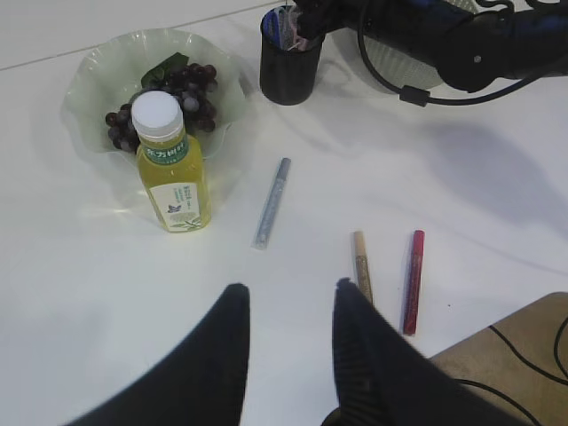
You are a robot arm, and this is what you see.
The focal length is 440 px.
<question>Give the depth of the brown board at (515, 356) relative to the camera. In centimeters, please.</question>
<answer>Approximately 53.5 cm.</answer>
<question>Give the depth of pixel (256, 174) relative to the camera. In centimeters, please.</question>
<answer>Approximately 57.2 cm.</answer>
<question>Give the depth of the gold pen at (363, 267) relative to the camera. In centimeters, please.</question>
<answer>Approximately 51.8 cm.</answer>
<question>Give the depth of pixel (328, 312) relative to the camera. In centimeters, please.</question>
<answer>Approximately 50.1 cm.</answer>
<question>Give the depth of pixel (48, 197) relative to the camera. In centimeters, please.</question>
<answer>Approximately 53.2 cm.</answer>
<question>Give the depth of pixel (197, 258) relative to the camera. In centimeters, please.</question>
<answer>Approximately 51.5 cm.</answer>
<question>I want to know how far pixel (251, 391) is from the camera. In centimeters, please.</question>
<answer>Looks like 45.9 cm.</answer>
